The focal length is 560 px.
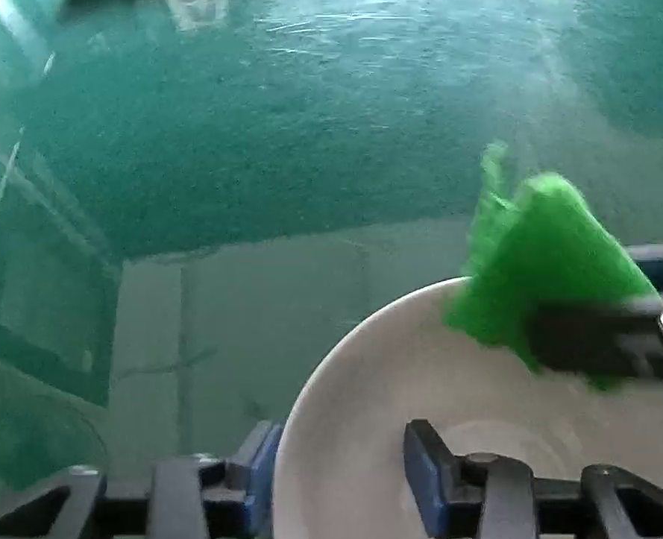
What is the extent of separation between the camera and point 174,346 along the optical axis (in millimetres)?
222

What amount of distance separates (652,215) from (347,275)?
13.9 centimetres

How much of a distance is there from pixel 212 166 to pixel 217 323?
0.08 m

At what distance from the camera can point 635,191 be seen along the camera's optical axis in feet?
0.73

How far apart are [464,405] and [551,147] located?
145 millimetres

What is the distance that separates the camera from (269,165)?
25.7cm

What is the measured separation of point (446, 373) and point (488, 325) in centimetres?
2.1

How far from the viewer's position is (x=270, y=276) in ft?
0.76

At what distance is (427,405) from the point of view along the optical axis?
5.96 inches

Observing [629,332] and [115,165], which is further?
[115,165]

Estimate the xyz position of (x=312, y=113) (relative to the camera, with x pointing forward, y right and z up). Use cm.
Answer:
(26.9, -1.0, 7.7)

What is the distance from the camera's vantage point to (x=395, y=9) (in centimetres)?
29.9

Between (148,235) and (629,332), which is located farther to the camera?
(148,235)

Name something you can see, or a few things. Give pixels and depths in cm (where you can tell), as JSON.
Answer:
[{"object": "round white ceramic bowl", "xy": [373, 382], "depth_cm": 14.4}, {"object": "glossy green glass-topped table", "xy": [261, 121]}]

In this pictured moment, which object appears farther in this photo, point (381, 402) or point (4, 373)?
point (4, 373)

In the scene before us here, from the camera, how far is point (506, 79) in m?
0.26

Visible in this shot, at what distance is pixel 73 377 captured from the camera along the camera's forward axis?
0.731 feet

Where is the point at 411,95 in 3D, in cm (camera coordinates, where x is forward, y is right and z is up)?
(26.5, 3.9, 8.7)
